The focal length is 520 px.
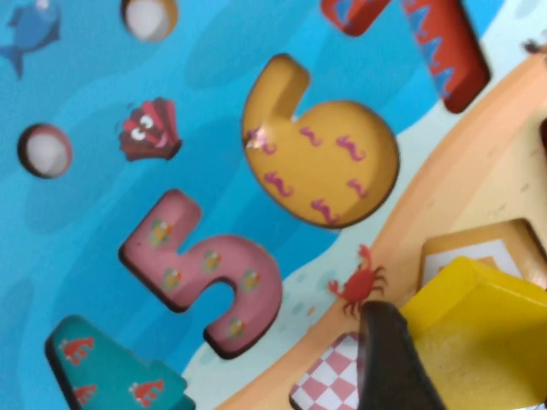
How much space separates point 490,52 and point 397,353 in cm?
6.6

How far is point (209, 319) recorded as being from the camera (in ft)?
0.401

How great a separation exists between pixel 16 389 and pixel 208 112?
0.080m

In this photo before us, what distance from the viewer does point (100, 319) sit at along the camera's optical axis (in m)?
0.122

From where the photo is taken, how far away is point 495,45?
0.360 feet

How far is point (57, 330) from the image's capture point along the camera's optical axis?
0.402 feet

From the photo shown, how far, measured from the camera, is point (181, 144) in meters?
0.113

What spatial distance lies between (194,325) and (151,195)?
0.106 feet

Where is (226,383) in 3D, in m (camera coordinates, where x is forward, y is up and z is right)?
(0.125, -0.041, -0.012)

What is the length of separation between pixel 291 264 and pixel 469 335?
1.57 inches

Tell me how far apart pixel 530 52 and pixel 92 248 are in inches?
4.08

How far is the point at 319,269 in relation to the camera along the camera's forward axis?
11.9 cm

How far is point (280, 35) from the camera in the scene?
0.109m

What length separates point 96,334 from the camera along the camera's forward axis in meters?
0.123

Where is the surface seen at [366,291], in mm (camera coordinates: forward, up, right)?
(119, -19, 21)

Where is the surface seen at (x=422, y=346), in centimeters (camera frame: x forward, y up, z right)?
(10.4, -2.7, 2.9)

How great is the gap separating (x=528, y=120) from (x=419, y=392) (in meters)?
0.066

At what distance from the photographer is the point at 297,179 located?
116mm
